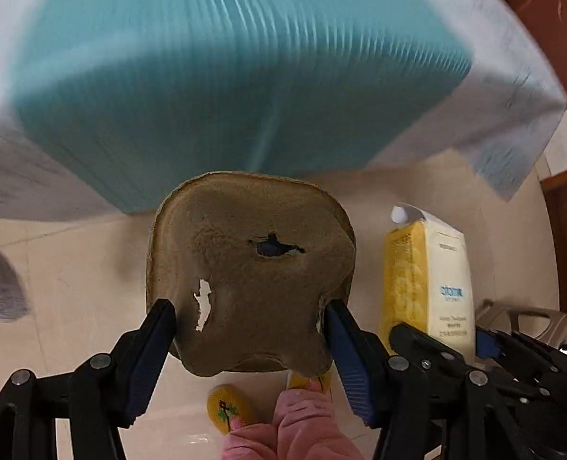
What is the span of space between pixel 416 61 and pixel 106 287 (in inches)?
30.03

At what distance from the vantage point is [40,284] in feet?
1.90

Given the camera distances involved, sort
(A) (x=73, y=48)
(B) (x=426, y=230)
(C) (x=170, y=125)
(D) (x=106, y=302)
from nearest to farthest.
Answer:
1. (A) (x=73, y=48)
2. (C) (x=170, y=125)
3. (B) (x=426, y=230)
4. (D) (x=106, y=302)

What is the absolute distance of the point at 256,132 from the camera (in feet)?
0.51

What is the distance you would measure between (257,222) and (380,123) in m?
0.12

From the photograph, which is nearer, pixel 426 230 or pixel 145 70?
pixel 145 70

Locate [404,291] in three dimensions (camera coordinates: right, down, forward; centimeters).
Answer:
(7.4, 3.7, 16.5)

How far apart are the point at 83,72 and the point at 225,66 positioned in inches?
2.16

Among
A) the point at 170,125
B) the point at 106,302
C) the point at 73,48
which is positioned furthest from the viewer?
the point at 106,302

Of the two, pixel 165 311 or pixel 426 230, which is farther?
pixel 426 230

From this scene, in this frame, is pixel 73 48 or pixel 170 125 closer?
pixel 73 48

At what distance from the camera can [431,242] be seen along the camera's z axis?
16.0 centimetres

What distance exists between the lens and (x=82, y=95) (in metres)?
0.08

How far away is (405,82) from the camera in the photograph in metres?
0.13

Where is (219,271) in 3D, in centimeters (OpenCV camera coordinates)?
(-2.2, 1.5, 9.9)

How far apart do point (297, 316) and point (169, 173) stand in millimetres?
126

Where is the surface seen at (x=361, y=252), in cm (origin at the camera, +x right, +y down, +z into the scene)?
(22.1, 6.4, 80.6)

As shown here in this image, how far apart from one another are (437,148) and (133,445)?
0.93 metres

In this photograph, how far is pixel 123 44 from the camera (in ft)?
0.25

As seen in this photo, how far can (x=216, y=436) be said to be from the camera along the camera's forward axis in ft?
2.06

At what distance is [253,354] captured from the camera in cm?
10.4

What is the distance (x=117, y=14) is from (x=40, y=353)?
877 mm

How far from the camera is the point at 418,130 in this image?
203 millimetres
